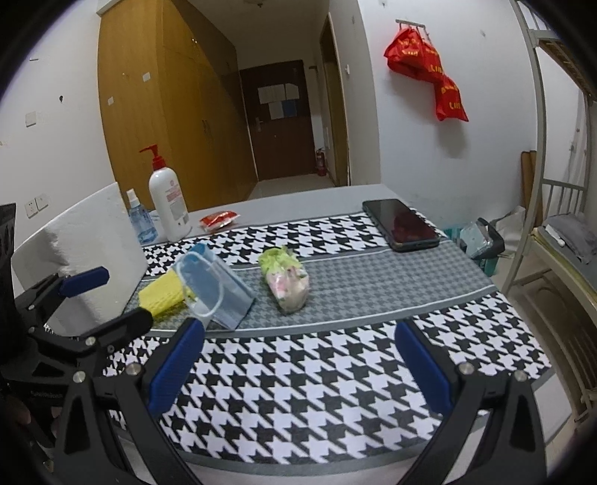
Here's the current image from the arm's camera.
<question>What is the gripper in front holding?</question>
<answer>The gripper in front is open and isn't holding anything.</answer>
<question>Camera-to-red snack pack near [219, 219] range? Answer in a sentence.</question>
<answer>It's roughly 16.1 inches from the lens.</answer>
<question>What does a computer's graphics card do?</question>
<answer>It processes and renders the images shown on the screen.</answer>
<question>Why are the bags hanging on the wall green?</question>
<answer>They aren't green; they're red.</answer>
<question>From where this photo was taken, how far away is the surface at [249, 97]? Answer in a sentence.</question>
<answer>It's about 120.0 inches away.</answer>
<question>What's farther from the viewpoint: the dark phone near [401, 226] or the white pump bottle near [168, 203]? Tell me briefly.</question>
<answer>The white pump bottle, I'd say.</answer>
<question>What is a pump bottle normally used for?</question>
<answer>It's used to dispense liquids such as soap or lotion by pressing the top.</answer>
